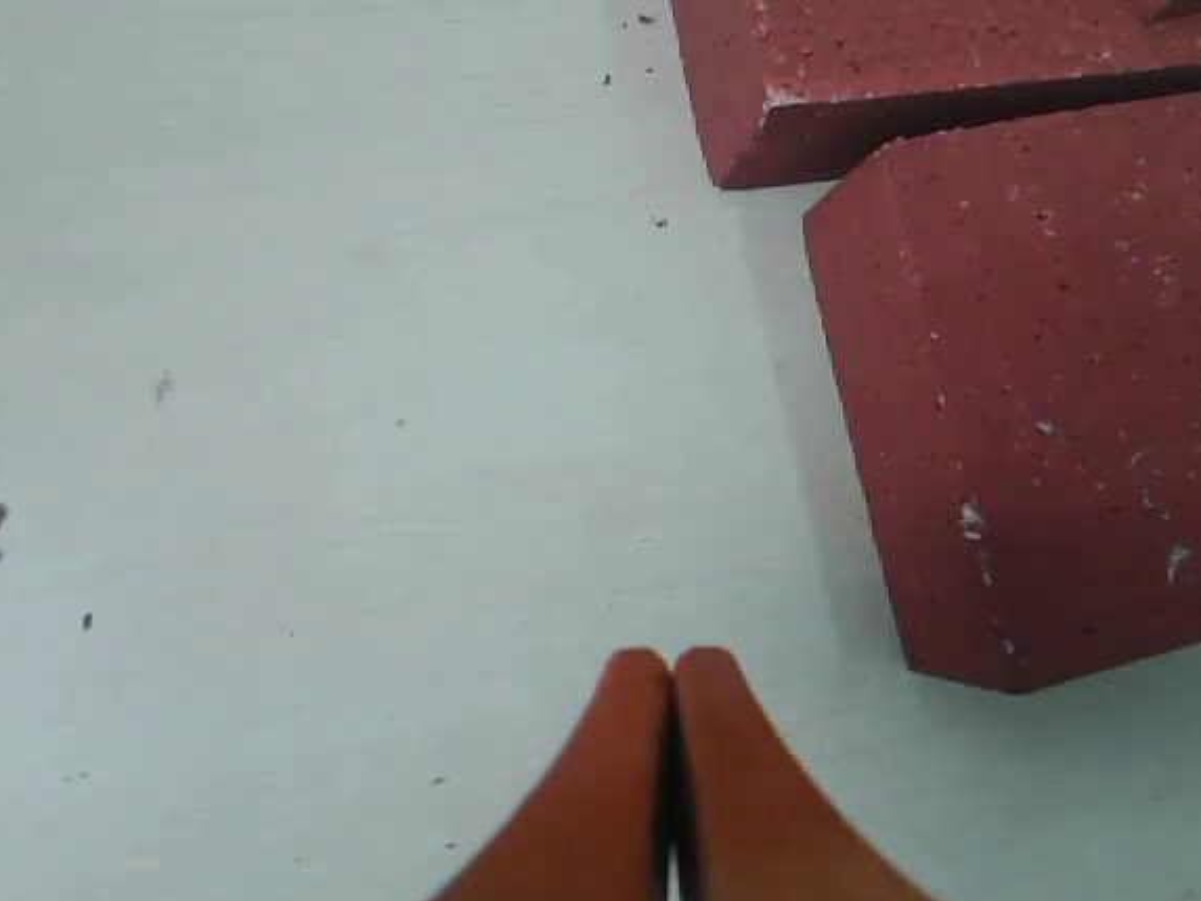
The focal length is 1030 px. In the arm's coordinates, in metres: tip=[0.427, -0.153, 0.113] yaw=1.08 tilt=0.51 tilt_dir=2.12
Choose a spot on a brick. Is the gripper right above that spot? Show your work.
Brick: pixel (1078, 302)
Going straight down, the gripper lands at: (520, 631)
Offset right in the image ≈ 0.112 m
Offset up in the image ≈ 0.072 m
Image right, in the arm's axes = (cos(yaw), sin(yaw)) = (cos(1.08), sin(1.08)) = (0.471, 0.882)
Image up, in the arm's axes = (-sin(yaw), cos(yaw)) = (-0.882, 0.471)
Move = offset right × image right + offset up × image up = 0.112 × (0.471, 0.882) + 0.072 × (-0.882, 0.471) = (-0.011, 0.133) m
New position = tip + move = (0.427, -0.153) + (-0.011, 0.133) = (0.416, -0.020) m
Distance to move = √((-0.011)² + 0.133²) = 0.133 m
Lined up (within 0.02 m)? 0.133 ≥ 0.02, so no
